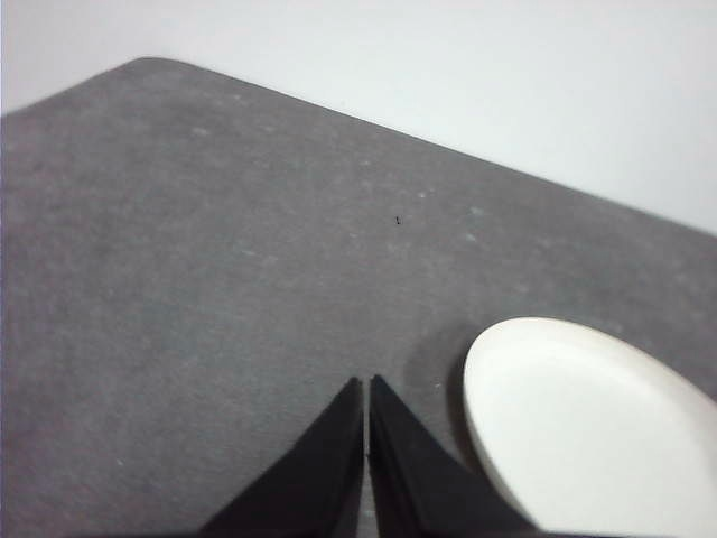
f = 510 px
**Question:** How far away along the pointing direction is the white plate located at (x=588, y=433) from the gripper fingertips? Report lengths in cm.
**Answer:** Around 15.8 centimetres.

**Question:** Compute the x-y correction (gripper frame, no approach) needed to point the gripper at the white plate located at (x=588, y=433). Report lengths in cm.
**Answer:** 13.7 centimetres right and 13.6 centimetres down.

